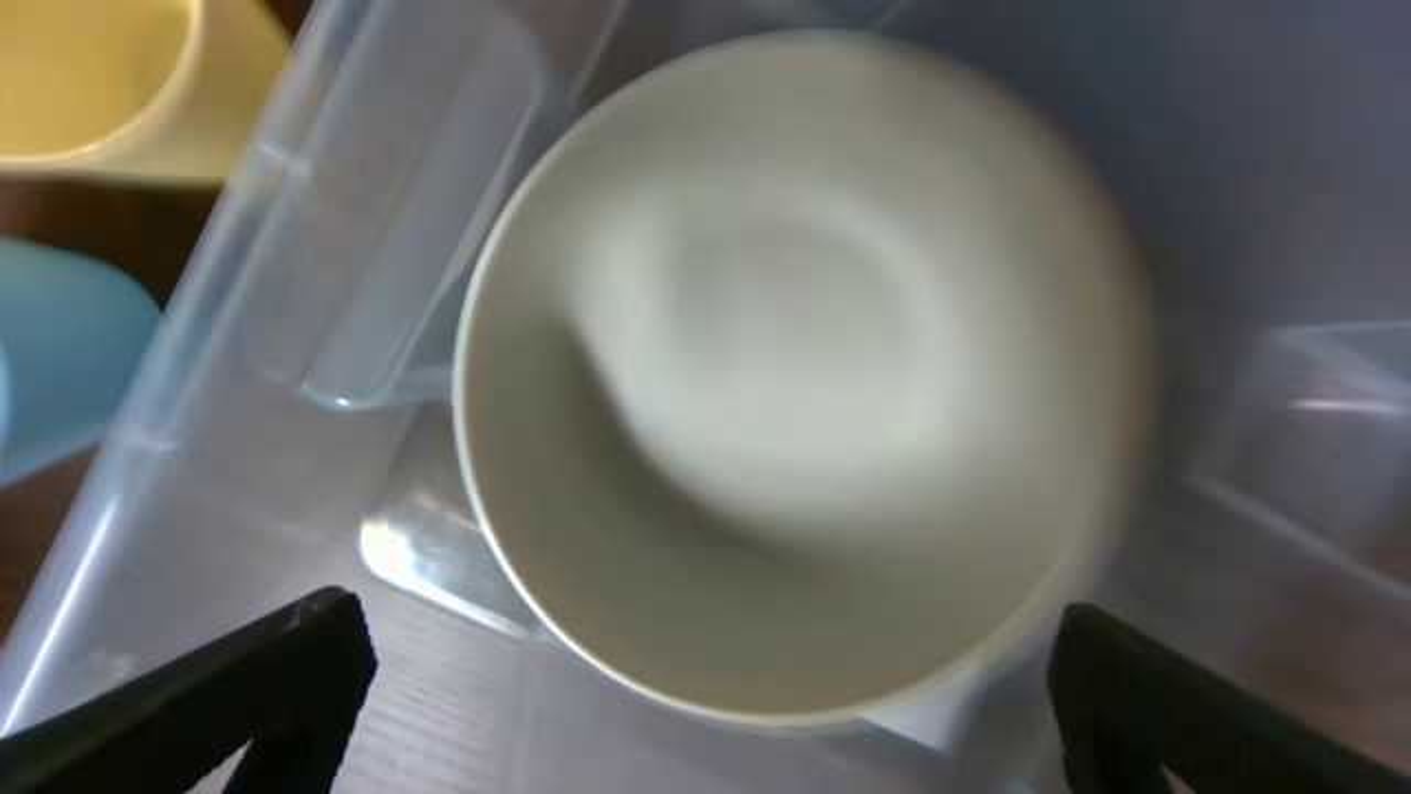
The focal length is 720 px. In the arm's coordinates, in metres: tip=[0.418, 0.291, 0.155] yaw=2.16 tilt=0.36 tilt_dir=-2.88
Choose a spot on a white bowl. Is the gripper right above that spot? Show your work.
White bowl: at (801, 395)
Going straight down, the gripper lands at: (650, 469)
Offset right in the image ≈ 0.050 m
Offset up in the image ≈ 0.022 m
Image right, in the arm's axes = (cos(yaw), sin(yaw)) = (cos(2.16), sin(2.16)) = (-0.556, 0.831)
Image up, in the arm's axes = (-sin(yaw), cos(yaw)) = (-0.831, -0.556)
Move = offset right × image right + offset up × image up = 0.050 × (-0.556, 0.831) + 0.022 × (-0.831, -0.556) = (-0.046, 0.029) m
New position = tip + move = (0.418, 0.291) + (-0.046, 0.029) = (0.372, 0.320) m
Length of the move = √((-0.046)² + 0.029²) = 0.054 m
Lined up (within 0.02 m)? 0.054 ≥ 0.02, so no
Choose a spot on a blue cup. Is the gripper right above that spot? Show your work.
Blue cup: at (80, 316)
Going straight down, the gripper lands at: (650, 469)
Offset right in the image ≈ -0.150 m
Offset up in the image ≈ 0.046 m
Image right, in the arm's axes = (cos(yaw), sin(yaw)) = (cos(2.16), sin(2.16)) = (-0.556, 0.831)
Image up, in the arm's axes = (-sin(yaw), cos(yaw)) = (-0.831, -0.556)
Move = offset right × image right + offset up × image up = -0.150 × (-0.556, 0.831) + 0.046 × (-0.831, -0.556) = (0.045, -0.150) m
New position = tip + move = (0.418, 0.291) + (0.045, -0.150) = (0.463, 0.141) m
Length of the move = √(0.045² + (-0.150)²) = 0.157 m
Lined up (within 0.02 m)? 0.157 ≥ 0.02, so no
